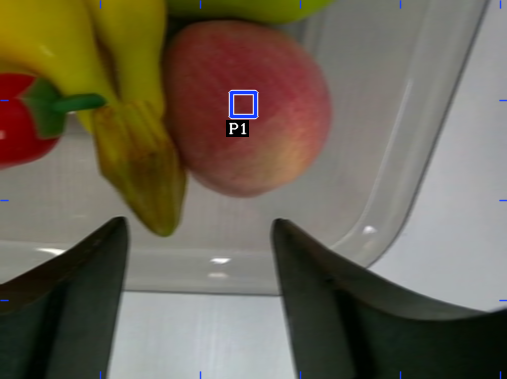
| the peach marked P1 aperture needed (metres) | 0.066 |
